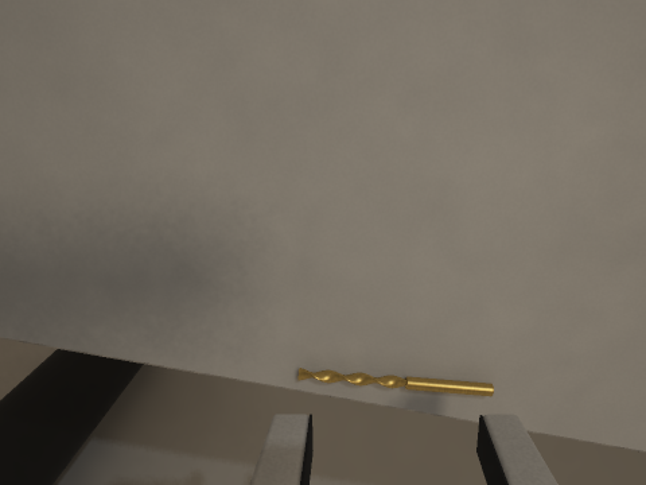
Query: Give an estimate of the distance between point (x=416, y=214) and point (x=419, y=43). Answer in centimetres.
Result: approx. 4.4 centimetres
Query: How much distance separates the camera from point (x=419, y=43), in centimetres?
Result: approx. 12.4 centimetres
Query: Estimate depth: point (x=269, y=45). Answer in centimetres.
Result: approx. 12.7 centimetres
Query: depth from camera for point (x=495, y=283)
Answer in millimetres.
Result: approx. 143 millimetres
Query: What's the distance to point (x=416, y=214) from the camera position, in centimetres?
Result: approx. 13.8 centimetres
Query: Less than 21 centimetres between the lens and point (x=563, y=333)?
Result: yep
